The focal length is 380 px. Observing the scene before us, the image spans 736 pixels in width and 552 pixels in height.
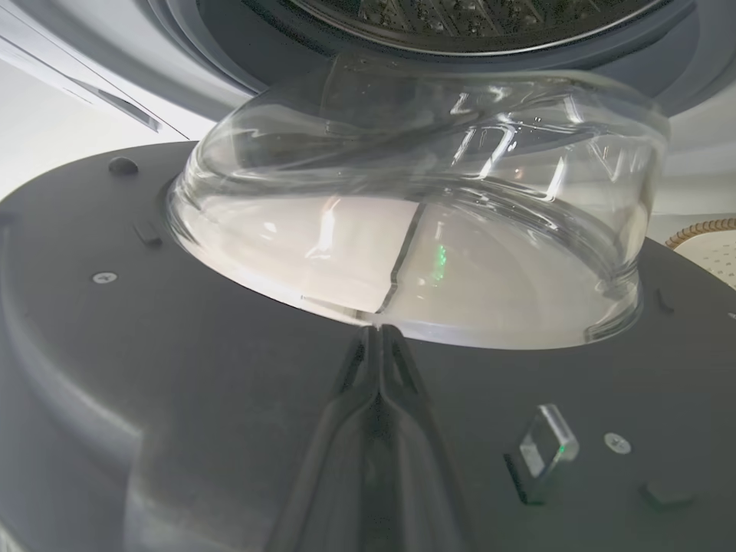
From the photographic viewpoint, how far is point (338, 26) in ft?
1.105

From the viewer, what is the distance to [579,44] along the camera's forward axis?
1.043 feet

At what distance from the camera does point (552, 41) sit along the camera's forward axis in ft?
1.094

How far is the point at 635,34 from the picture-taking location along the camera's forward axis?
27.3 cm

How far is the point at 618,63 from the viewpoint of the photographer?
26.3cm

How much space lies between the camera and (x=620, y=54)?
281 millimetres

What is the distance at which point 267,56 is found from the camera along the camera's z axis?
0.871 feet
